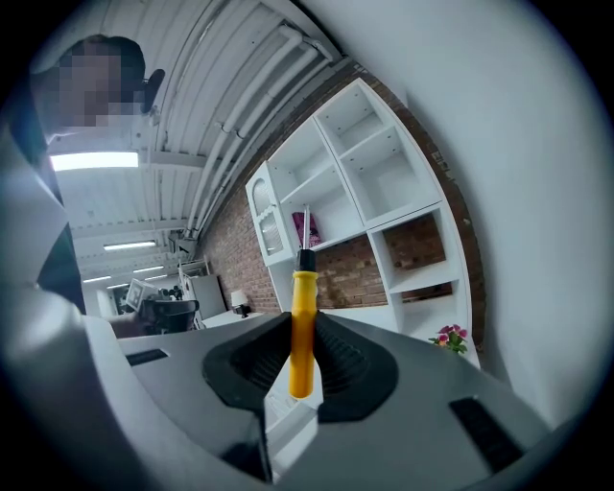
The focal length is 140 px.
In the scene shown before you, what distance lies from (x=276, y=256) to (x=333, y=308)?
59.7cm

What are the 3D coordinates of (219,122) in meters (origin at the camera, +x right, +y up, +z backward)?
(-0.811, 1.121, -0.968)

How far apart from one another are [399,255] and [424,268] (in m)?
0.188

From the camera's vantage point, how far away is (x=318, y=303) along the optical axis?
1.139 m

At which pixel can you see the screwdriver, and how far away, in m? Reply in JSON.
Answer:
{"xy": [301, 326], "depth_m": 0.100}

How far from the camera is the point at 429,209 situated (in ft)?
1.271

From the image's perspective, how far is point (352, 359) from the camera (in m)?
0.063

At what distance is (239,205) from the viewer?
1.784m

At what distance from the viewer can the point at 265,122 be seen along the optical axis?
1086 mm

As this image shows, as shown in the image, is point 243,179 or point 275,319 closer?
point 275,319

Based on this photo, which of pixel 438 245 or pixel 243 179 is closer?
pixel 438 245

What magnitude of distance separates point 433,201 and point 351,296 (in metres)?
0.772

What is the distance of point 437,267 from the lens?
49.9 centimetres

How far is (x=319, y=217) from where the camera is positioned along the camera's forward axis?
37.37 inches

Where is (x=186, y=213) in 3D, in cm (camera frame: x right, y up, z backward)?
(-265.8, 67.1, -260.2)

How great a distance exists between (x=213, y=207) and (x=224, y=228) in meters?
0.517

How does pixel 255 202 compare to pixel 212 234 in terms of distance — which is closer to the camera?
pixel 255 202

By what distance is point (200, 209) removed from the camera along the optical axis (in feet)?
7.128
